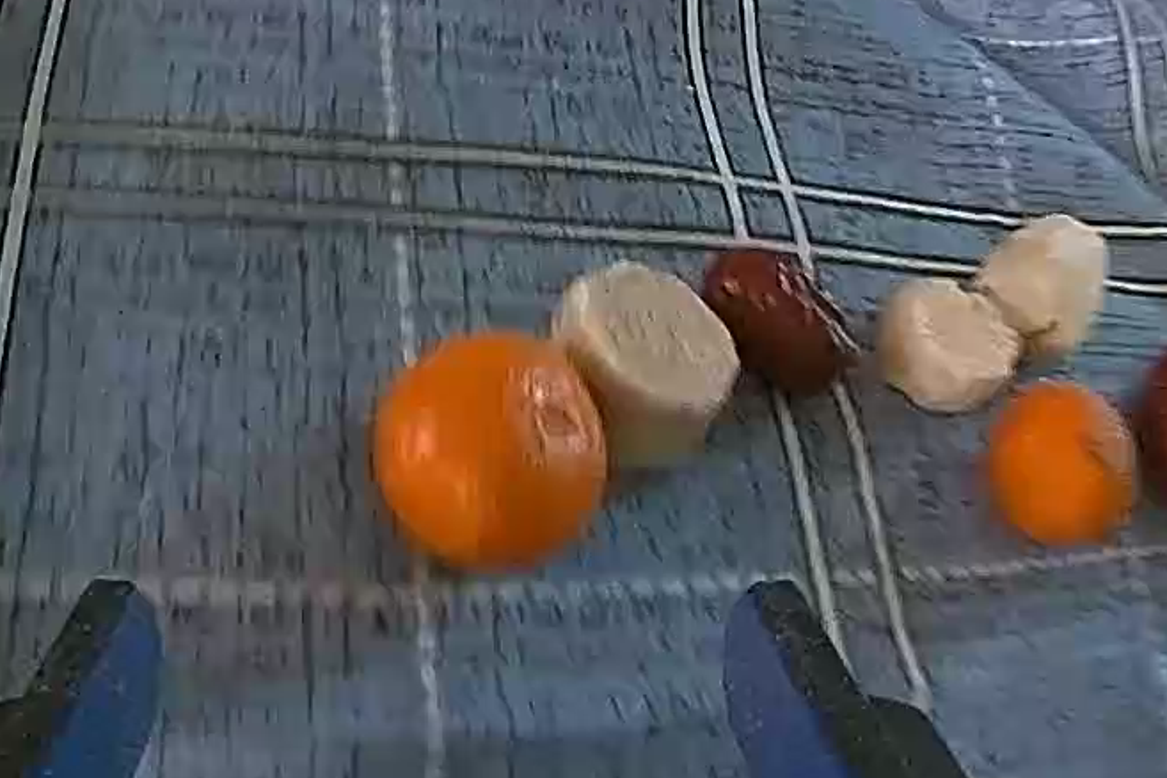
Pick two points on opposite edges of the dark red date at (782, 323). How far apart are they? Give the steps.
True size: about 3.1 cm
Endpoints: (737, 249), (823, 391)
Size in the image = sqrt((823 - 737)^2 + (391 - 249)^2) = 166 px
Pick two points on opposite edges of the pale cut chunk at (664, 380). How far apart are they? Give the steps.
True size: about 3.3 cm
Endpoints: (605, 266), (699, 448)
Size in the image = sqrt((699 - 605)^2 + (448 - 266)^2) = 205 px
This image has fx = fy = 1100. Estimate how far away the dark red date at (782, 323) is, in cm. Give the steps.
Distance from the camera = focal length * true size / size in the image = 1100 * 3.1 / 166 = 20.5 cm
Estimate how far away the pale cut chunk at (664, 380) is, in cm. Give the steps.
Distance from the camera = focal length * true size / size in the image = 1100 * 3.3 / 205 = 17.7 cm
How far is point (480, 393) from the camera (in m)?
0.152
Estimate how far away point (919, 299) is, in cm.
20.2
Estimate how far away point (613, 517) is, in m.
0.178
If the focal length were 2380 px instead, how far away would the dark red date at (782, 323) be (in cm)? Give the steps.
Distance from the camera = focal length * true size / size in the image = 2380 * 3.1 / 166 = 44.4 cm
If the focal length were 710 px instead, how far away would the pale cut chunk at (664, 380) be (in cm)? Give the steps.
Distance from the camera = focal length * true size / size in the image = 710 * 3.3 / 205 = 11.4 cm
